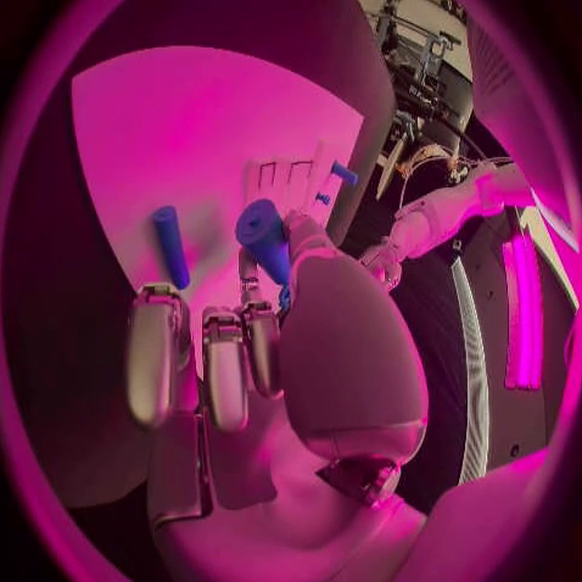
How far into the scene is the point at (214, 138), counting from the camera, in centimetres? I'd say 8.2 cm.
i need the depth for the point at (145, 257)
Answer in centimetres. Approximately 8.2 cm.
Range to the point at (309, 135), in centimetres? 15.5 cm or so.
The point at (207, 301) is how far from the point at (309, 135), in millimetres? The distance is about 188 mm.
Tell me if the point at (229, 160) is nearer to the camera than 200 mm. yes
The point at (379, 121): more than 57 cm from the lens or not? no
